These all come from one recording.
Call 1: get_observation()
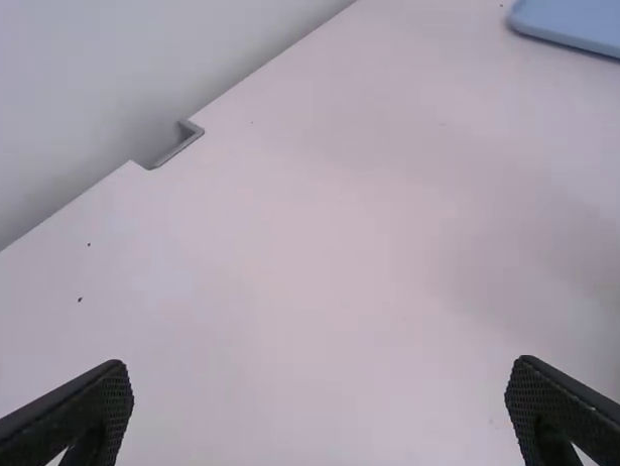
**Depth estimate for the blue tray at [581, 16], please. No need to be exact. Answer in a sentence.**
From the viewpoint of this photo, the blue tray at [581, 16] is 45 cm away.

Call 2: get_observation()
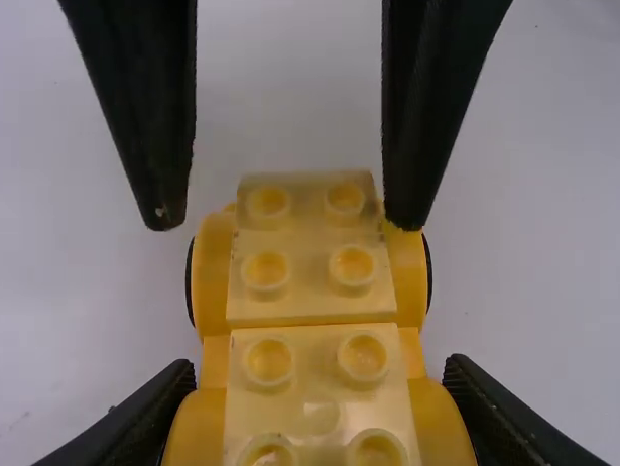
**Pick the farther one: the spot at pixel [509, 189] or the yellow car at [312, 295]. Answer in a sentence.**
In terms of distance to the camera, between the spot at pixel [509, 189] and the yellow car at [312, 295] the larger belongs to the spot at pixel [509, 189].

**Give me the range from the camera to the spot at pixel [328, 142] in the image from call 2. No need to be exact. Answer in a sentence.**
The spot at pixel [328, 142] in the image from call 2 has a depth from the camera of 16 cm.

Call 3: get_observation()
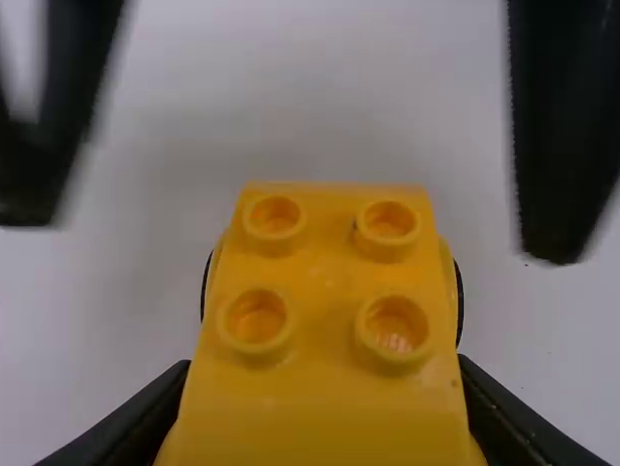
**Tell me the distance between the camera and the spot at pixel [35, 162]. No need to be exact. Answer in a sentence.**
Seen from the camera, the spot at pixel [35, 162] lies at a depth of 7 cm.

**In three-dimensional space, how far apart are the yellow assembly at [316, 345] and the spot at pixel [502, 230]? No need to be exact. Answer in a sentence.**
distance from the yellow assembly at [316, 345] to the spot at pixel [502, 230] is roughly 10 cm

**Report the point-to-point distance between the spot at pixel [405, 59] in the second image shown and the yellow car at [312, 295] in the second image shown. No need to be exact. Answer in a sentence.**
The actual distance between the spot at pixel [405, 59] in the second image shown and the yellow car at [312, 295] in the second image shown is close to 5 cm.

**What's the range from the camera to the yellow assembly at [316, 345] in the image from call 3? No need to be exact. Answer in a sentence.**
The yellow assembly at [316, 345] in the image from call 3 has a depth from the camera of 6 cm.

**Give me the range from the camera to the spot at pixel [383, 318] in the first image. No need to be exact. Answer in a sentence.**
The depth of the spot at pixel [383, 318] in the first image is 25 cm.

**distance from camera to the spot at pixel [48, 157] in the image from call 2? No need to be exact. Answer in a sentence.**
Looking through the camera, the spot at pixel [48, 157] in the image from call 2 is about 15 cm away.

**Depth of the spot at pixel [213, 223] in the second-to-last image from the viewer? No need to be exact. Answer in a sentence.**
In camera coordinates, the spot at pixel [213, 223] in the second-to-last image has a depth of 10 cm.

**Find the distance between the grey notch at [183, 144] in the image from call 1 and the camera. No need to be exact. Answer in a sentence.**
Judging by eye, the grey notch at [183, 144] in the image from call 1 is 37 cm from the camera.

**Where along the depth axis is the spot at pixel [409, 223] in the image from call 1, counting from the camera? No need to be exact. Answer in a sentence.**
The z-distance from the camera to the spot at pixel [409, 223] in the image from call 1 is 30 cm.

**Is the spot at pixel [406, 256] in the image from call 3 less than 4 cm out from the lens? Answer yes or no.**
No.

